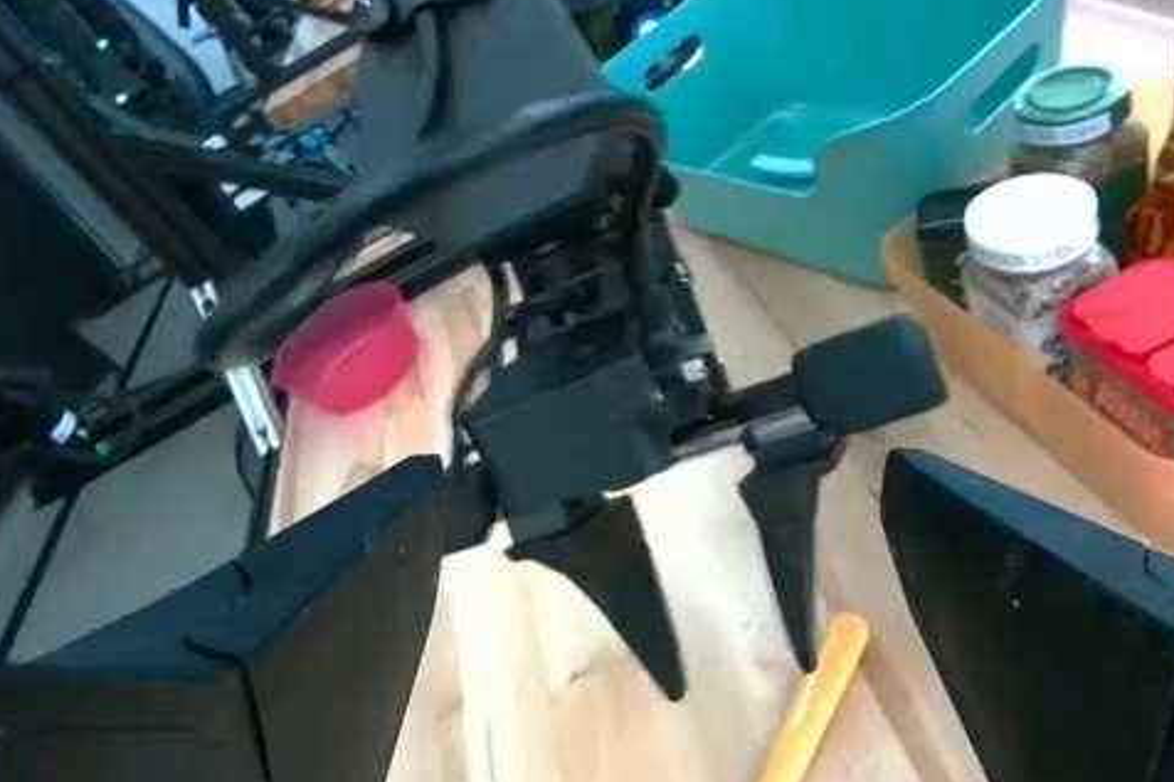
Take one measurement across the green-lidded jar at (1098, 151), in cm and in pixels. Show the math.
True size ≈ 6.6 cm
Opposite edges: (1023, 91), (1142, 186)
Size in the image = √((1142 − 1023)² + (186 − 91)²) = 152 px
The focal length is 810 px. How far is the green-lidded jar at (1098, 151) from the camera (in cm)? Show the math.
Depth = focal length × true size ÷ size in the image = 810 × 6.6 ÷ 152 = 35.2 cm
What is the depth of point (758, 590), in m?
0.365
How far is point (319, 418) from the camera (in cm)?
64.4
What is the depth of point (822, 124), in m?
0.617
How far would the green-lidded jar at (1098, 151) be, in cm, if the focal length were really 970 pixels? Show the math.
Depth = focal length × true size ÷ size in the image = 970 × 6.6 ÷ 152 = 42.1 cm
